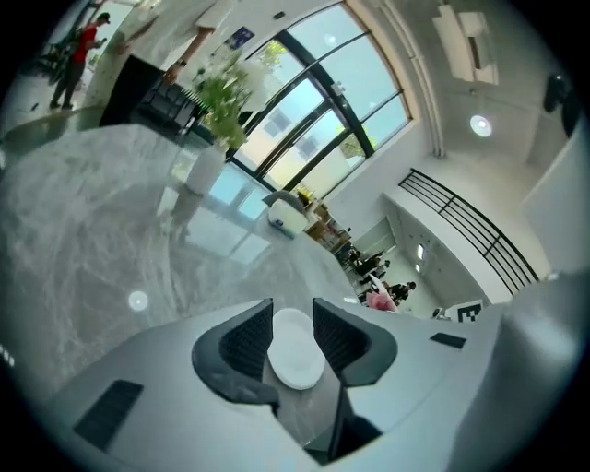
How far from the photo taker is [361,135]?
2.796 m

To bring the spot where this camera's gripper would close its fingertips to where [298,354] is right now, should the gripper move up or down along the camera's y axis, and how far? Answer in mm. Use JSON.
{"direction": "down", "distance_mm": 169}

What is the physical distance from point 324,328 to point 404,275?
676.5cm

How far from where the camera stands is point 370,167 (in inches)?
124.14

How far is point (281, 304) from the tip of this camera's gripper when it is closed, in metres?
0.199

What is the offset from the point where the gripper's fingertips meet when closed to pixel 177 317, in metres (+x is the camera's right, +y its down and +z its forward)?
(-0.152, 0.051, 0.017)

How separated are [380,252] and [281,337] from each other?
21.659 ft

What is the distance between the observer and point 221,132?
9.19 inches

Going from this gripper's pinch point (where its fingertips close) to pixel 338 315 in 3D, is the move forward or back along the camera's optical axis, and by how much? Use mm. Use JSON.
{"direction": "back", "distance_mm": 39}

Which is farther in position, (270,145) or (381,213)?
(381,213)

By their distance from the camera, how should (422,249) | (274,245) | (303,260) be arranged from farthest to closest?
(422,249) > (303,260) > (274,245)

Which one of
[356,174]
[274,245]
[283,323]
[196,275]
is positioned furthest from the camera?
[356,174]

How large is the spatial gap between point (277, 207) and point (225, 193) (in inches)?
7.53

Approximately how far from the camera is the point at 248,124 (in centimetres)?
228.7

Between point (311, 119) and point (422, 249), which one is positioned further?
point (422, 249)

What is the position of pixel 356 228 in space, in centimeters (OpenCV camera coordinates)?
(212.4, -20.0, 443.2)

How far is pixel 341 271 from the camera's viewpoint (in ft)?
2.497

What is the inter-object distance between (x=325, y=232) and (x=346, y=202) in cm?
110.3

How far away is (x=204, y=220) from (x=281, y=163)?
322.7 cm

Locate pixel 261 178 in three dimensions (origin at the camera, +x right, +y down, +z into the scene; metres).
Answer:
(-0.769, -1.349, 3.178)

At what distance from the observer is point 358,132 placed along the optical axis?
2.739 meters

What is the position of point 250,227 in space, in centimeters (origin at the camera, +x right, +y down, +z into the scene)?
(-12.3, -2.0, 38.7)

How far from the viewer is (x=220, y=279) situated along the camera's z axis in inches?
8.48

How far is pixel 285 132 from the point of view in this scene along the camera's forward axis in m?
2.585

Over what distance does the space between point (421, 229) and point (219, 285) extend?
15.916 feet

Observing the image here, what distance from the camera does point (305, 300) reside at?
1.148ft

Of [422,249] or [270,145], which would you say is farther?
[422,249]
